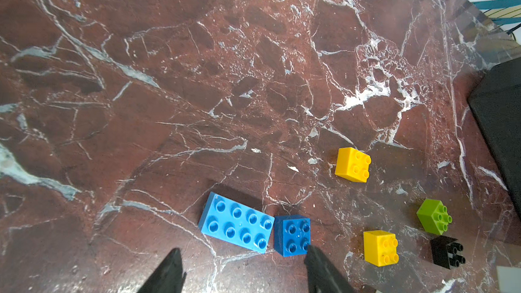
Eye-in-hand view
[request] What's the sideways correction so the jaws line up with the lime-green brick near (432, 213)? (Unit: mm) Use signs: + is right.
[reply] 262
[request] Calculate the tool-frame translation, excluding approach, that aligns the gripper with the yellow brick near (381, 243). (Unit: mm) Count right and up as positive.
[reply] (162, -125)
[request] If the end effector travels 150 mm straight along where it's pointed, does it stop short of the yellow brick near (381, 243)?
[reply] No.
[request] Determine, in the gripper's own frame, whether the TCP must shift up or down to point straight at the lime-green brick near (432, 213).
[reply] down
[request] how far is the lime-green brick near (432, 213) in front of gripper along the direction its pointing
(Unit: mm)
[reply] 149
